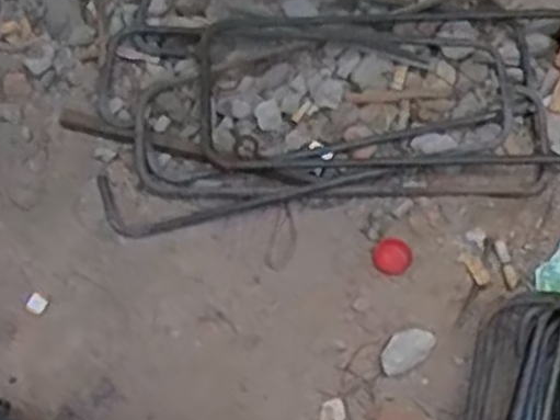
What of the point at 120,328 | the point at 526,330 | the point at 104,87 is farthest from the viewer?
the point at 104,87

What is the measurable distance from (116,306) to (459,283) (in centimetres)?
27.7

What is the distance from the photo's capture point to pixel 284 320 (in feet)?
2.303

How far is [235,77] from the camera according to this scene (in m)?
0.777

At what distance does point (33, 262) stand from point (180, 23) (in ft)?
0.830

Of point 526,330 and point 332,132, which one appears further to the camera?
point 332,132

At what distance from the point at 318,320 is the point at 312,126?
6.92 inches

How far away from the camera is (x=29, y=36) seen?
2.609 ft

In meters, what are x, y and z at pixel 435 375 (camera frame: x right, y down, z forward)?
(0.122, 0.130, 0.676)

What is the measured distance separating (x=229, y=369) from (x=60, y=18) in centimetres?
35.4

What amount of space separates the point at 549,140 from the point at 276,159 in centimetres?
24.2

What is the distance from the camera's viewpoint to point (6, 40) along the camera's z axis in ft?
2.599

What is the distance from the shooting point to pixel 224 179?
731 millimetres

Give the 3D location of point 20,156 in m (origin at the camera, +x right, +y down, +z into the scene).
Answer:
(-0.220, -0.046, 0.759)

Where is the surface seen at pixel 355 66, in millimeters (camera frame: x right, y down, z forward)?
(70, -132, 797)

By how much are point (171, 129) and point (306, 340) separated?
0.219 m

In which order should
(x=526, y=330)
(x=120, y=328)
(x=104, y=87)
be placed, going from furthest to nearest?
(x=104, y=87) → (x=120, y=328) → (x=526, y=330)

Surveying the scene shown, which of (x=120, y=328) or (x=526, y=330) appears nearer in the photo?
(x=526, y=330)

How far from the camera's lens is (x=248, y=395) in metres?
0.678

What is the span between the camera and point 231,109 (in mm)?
766

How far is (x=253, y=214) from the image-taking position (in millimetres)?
734

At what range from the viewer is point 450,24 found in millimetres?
802

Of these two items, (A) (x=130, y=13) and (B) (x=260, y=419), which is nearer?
(B) (x=260, y=419)
